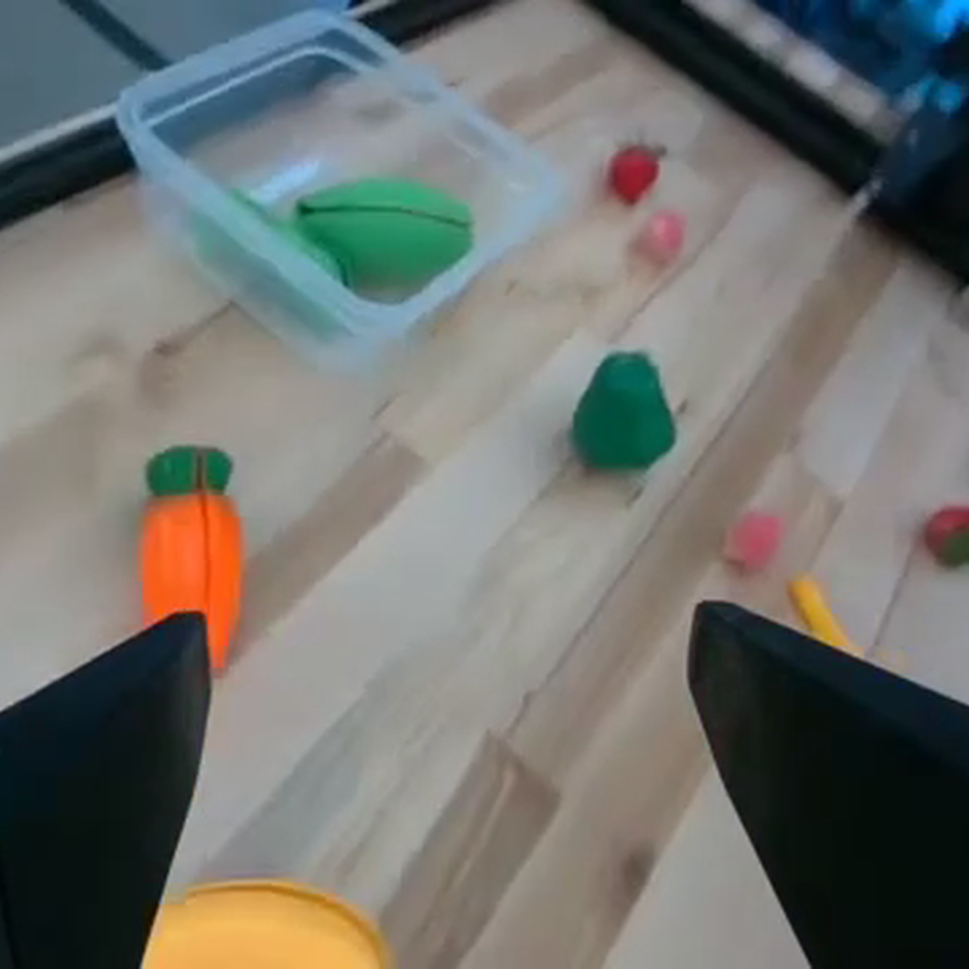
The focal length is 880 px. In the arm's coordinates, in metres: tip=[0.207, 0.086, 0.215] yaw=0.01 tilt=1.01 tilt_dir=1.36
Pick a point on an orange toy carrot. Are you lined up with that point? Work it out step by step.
Orange toy carrot: at (192, 534)
Spot straight below the gripper: (188, 920)
Error right in the image ~ -0.016 m
Error up in the image ~ 0.125 m
Image right, in the arm's axes = (cos(yaw), sin(yaw)) = (cos(0.01), sin(0.01)) = (1.000, 0.010)
Image up, in the arm's axes = (-sin(yaw), cos(yaw)) = (-0.010, 1.000)
Move = error right * image right + error up * image up = -0.016 * (1.000, 0.010) + 0.125 * (-0.010, 1.000) = (-0.017, 0.125) m
Target = tip + move = (0.207, 0.086) + (-0.017, 0.125) = (0.190, 0.211) m
Distance to move = sqrt((-0.017)**2 + 0.125**2) = 0.126 m
Lined up (within 0.02 m)? 0.126 >= 0.02, so no
